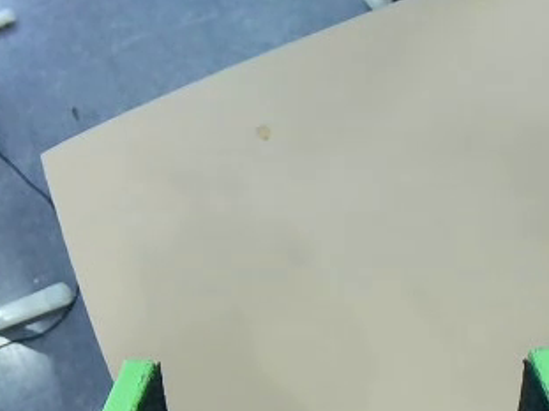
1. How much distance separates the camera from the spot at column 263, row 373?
Maybe 63.6 centimeters.
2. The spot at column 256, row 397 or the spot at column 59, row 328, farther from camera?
The farther one is the spot at column 59, row 328.
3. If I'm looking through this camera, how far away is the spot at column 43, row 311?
Roughly 161.2 centimeters.
